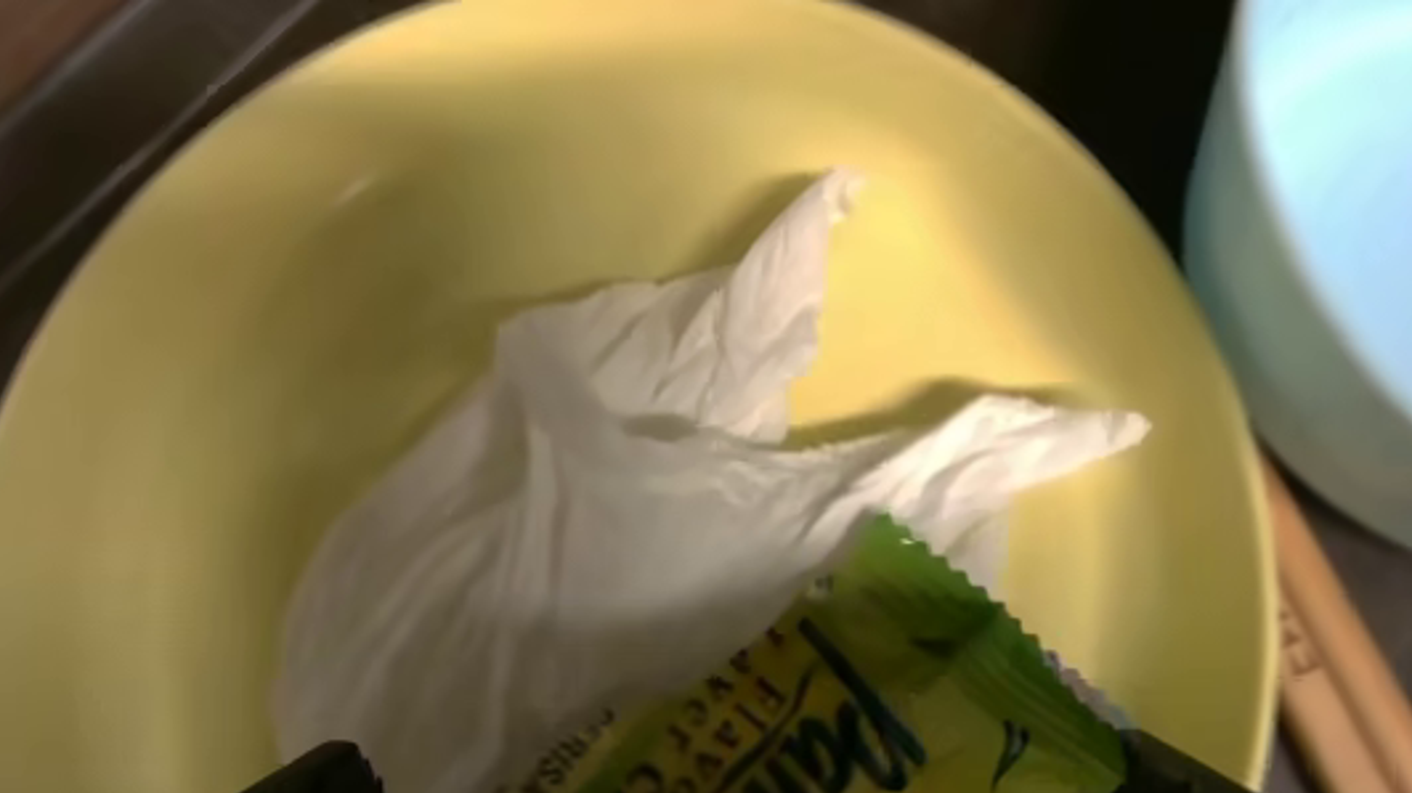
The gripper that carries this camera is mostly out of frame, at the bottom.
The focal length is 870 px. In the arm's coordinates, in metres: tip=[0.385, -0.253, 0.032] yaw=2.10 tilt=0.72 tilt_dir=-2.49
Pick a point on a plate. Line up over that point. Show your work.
Plate: pixel (242, 399)
Spot straight below the gripper: (718, 780)
Gap right in the picture ≈ -0.089 m
Gap up in the picture ≈ 0.060 m
Picture right, in the arm's axes = (cos(yaw), sin(yaw)) = (cos(2.10), sin(2.10)) = (-0.505, 0.863)
Picture up, in the arm's axes = (-sin(yaw), cos(yaw)) = (-0.863, -0.505)
Move = gap right × picture right + gap up × picture up = -0.089 × (-0.505, 0.863) + 0.060 × (-0.863, -0.505) = (-0.007, -0.107) m
Goal = tip + move = (0.385, -0.253) + (-0.007, -0.107) = (0.378, -0.360) m
Length of the move = √((-0.007)² + (-0.107)²) = 0.107 m
Lined up already (within 0.02 m)? 0.107 ≥ 0.02, so no
